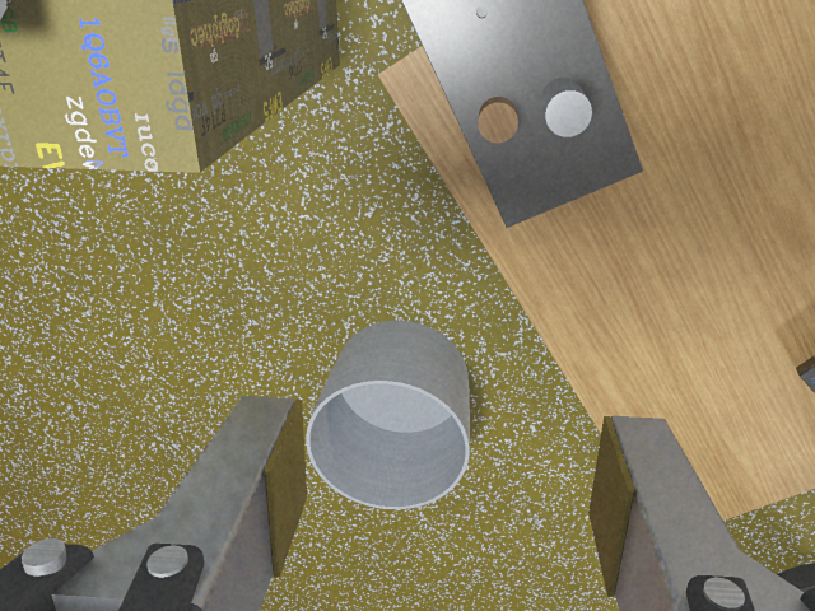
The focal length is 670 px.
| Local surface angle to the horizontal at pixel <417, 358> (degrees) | 88 |
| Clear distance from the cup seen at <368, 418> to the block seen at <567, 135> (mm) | 84 |
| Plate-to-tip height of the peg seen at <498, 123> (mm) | 13 |
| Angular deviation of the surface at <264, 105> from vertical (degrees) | 0 |
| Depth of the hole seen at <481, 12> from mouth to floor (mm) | 6 |
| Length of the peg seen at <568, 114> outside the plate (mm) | 31 |
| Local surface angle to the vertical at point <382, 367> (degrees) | 1 |
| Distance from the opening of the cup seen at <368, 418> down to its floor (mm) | 62 |
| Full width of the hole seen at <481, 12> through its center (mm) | 5 |
